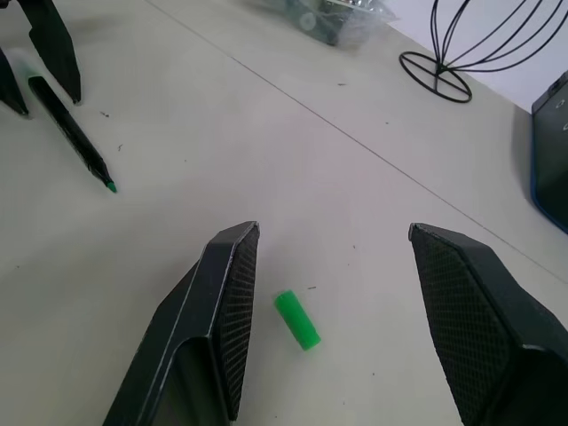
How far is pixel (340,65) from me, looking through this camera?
43.1 cm
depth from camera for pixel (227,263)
7.1 cm
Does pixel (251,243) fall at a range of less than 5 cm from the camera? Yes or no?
No
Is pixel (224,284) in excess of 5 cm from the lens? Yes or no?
Yes
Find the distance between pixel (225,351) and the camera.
6.4 cm
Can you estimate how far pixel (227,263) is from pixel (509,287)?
5.3 cm
